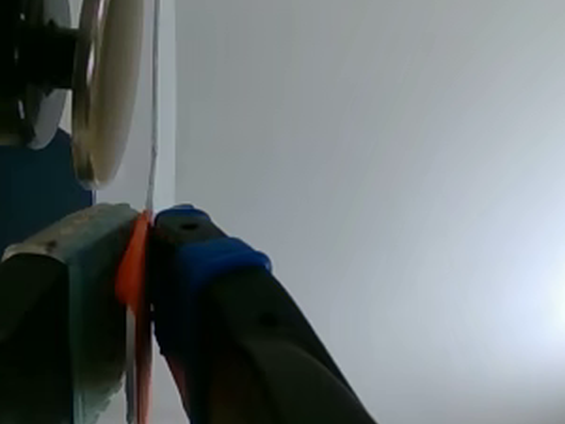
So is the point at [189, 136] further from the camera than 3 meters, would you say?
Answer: no
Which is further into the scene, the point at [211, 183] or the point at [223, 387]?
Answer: The point at [211, 183] lies farther out.
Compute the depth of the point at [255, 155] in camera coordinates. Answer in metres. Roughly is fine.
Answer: Close to 1.5 meters.
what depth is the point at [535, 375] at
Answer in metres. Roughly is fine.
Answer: Estimated at 2.3 meters.
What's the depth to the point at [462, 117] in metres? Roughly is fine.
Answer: Its depth is about 1.4 meters.
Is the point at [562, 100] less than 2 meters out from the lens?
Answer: yes
